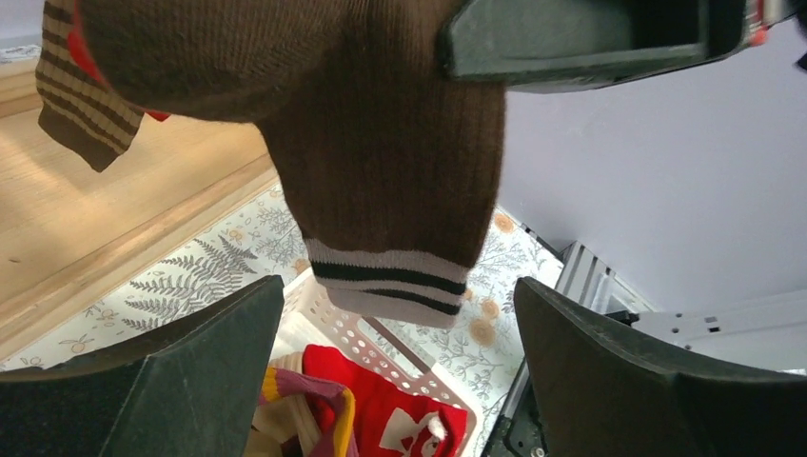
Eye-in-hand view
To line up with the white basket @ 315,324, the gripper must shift left.
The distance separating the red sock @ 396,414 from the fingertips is 26 cm.
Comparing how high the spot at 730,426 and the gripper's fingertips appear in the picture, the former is lower.
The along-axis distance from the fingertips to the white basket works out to 12 cm.
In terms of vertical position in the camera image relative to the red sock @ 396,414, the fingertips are further up.
